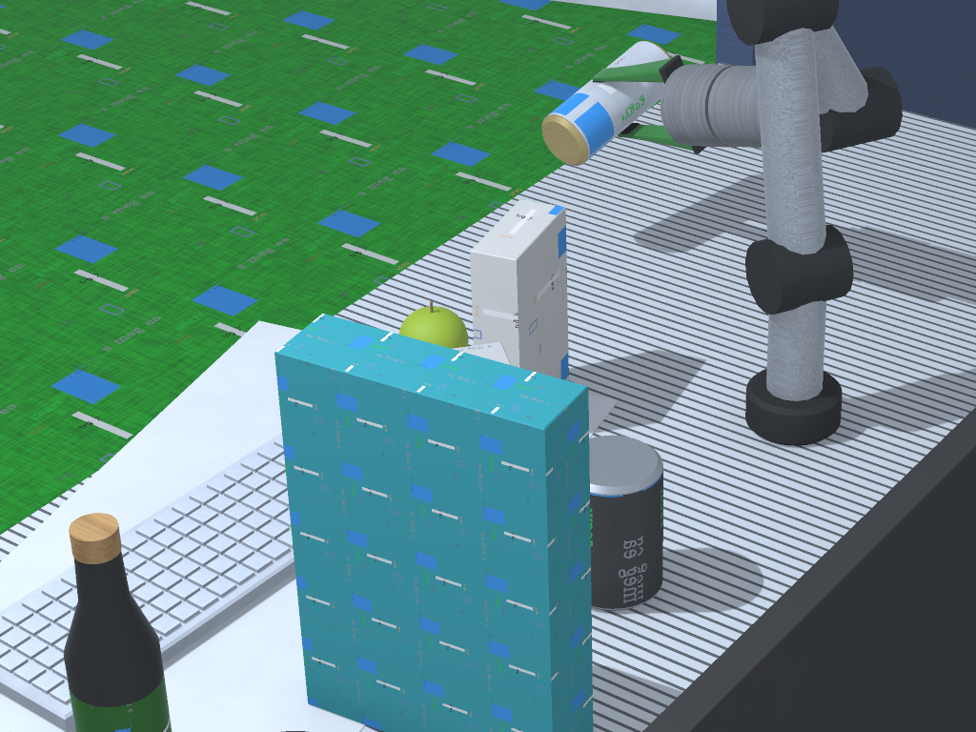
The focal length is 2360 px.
[INFO] depth diff the box at [524, 288] - the bottle at [111, 640]: 40 cm
[INFO] depth diff point [694, 40] - point [676, 557]: 286 cm
[INFO] depth diff point [355, 312] - point [413, 636]: 55 cm
[INFO] the can at [601, 109] depth estimate: 208 cm
[INFO] point [192, 581] / point [355, 312] distance: 43 cm
[INFO] depth at point [192, 581]: 174 cm
[INFO] the box at [524, 288]–the bottle at [111, 640] distance: 53 cm
